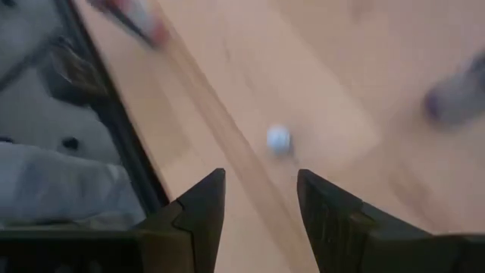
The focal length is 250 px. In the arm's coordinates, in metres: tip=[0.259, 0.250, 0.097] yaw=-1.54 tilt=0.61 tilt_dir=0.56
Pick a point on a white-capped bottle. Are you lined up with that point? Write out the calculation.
White-capped bottle: pixel (280, 139)
Going straight down, the gripper lands at: (297, 173)
Offset right in the picture: about -0.009 m
Offset up in the picture: about 0.026 m
Picture right, in the arm's axes = (cos(yaw), sin(yaw)) = (cos(-1.54), sin(-1.54)) = (0.031, -1.000)
Picture up, in the arm's axes = (-sin(yaw), cos(yaw)) = (1.000, 0.031)
Move = offset right * picture right + offset up * picture up = -0.009 * (0.031, -1.000) + 0.026 * (1.000, 0.031) = (0.026, 0.010) m
New position = tip + move = (0.259, 0.250) + (0.026, 0.010) = (0.285, 0.260) m
Distance to move = sqrt(0.026^2 + 0.010^2) = 0.028 m
Lined up (within 0.02 m)? 0.028 >= 0.02, so no
